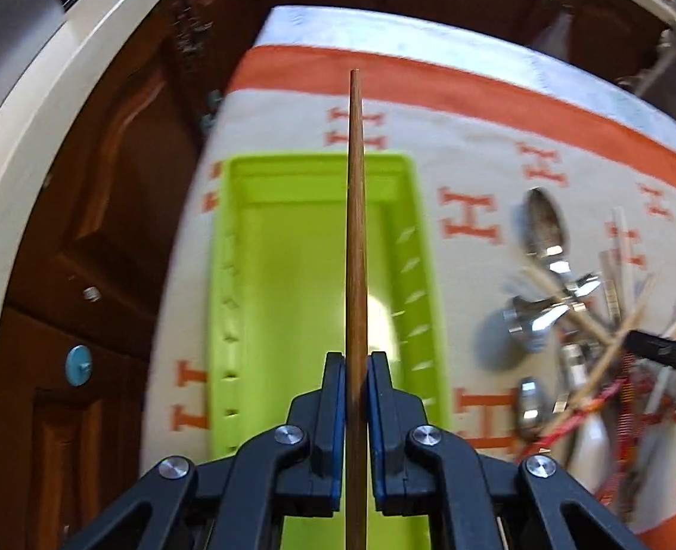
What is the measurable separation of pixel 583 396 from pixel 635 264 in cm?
15.8

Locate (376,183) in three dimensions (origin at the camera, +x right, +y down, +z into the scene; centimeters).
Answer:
(2.6, -6.1, 24.0)

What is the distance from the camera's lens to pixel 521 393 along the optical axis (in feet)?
0.711

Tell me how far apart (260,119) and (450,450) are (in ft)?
0.932

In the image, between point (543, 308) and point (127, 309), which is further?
point (127, 309)

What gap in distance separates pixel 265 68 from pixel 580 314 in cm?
35.1

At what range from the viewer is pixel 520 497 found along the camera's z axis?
58 millimetres

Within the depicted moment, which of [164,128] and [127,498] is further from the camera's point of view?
[164,128]

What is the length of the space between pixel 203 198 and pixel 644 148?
1.688ft

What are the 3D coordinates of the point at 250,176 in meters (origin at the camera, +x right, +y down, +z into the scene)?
(-0.057, -0.063, 0.227)

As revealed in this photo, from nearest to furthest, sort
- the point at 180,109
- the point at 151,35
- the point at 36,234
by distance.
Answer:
the point at 36,234, the point at 151,35, the point at 180,109

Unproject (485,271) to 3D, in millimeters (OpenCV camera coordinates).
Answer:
(106, -2, 249)

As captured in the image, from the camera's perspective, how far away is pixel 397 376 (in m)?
0.216

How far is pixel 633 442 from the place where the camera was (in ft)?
0.662

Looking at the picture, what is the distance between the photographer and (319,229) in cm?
24.8

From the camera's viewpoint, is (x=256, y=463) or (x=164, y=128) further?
(x=164, y=128)

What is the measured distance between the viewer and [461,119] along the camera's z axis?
301 millimetres

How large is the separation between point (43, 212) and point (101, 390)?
18.9cm

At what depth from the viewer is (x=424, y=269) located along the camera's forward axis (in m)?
0.200

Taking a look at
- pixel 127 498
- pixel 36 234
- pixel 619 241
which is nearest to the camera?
pixel 127 498

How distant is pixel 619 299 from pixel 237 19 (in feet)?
2.477

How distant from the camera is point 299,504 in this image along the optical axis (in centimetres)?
6.5

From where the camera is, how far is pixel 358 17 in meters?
0.359
